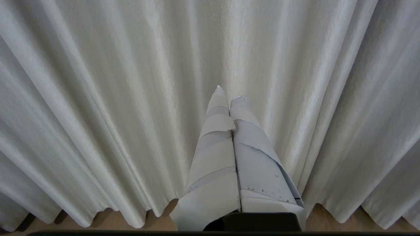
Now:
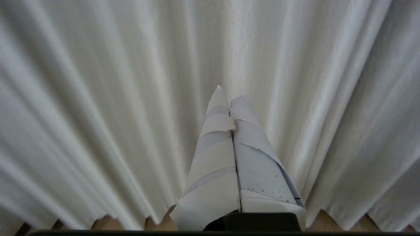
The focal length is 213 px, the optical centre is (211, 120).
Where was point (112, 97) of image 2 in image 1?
[117, 89]
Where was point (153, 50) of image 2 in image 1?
[158, 42]
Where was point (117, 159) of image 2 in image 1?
[121, 149]
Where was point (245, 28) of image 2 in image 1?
[244, 23]
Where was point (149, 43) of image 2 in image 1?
[154, 35]
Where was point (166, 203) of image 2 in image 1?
[167, 196]
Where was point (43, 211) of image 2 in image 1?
[47, 203]
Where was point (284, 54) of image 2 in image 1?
[281, 49]
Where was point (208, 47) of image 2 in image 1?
[209, 41]
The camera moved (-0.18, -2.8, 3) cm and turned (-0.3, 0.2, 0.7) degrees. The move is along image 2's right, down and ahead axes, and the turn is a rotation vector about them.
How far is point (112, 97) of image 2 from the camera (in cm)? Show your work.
Match in image 1: (117, 89)
Lens distortion: small
Without the rotation = (117, 89) rotated by (0.3, -0.2, -0.7) degrees = (116, 89)
Disparity in y = 89 - 97 = -8 px, too small to triangulate
Depth by eye: about 60.2 cm
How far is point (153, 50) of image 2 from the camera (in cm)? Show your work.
Match in image 1: (158, 42)
Lens distortion: small
Without the rotation = (158, 42) rotated by (0.3, -0.2, -0.7) degrees = (156, 41)
Disparity in y = 41 - 50 = -9 px, too small to triangulate
Depth by eye: about 40.3 cm
